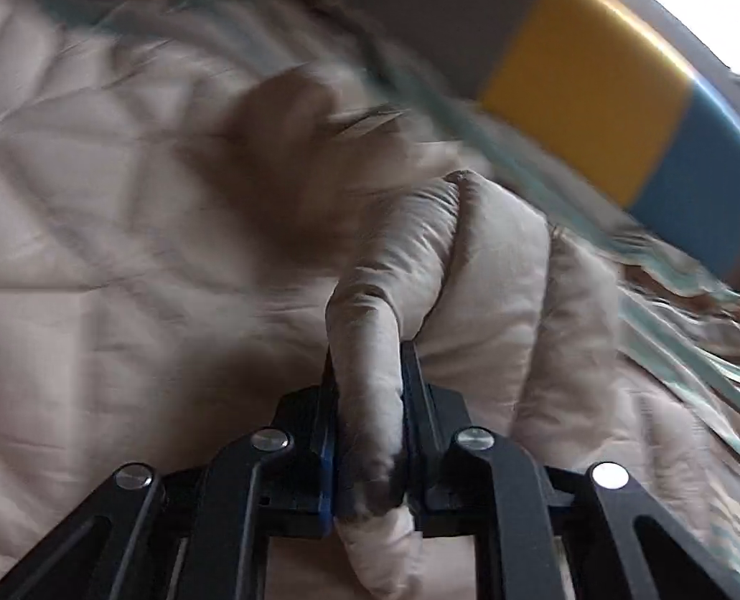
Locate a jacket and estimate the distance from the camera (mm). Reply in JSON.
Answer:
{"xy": [481, 271], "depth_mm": 150}

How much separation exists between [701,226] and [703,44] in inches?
21.43

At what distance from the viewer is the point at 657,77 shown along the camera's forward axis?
2.207ft

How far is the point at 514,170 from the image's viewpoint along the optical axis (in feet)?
2.403

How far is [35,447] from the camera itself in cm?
9.5

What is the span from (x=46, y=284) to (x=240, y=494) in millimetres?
114

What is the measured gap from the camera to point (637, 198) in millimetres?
788

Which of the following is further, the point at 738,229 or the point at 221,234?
the point at 738,229

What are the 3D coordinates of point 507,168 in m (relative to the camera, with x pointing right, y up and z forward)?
(0.243, 0.229, 0.729)

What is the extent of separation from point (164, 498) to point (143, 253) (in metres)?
0.121

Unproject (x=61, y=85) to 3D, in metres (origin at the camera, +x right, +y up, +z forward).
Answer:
(-0.172, 0.112, 0.178)

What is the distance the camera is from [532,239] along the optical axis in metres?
0.167

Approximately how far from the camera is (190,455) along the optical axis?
12.3 centimetres

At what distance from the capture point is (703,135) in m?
0.702

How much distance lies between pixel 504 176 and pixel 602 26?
38.9cm

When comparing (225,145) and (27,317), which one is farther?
(225,145)

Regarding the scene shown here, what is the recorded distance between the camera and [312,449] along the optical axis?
81 mm

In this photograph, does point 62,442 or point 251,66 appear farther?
point 251,66
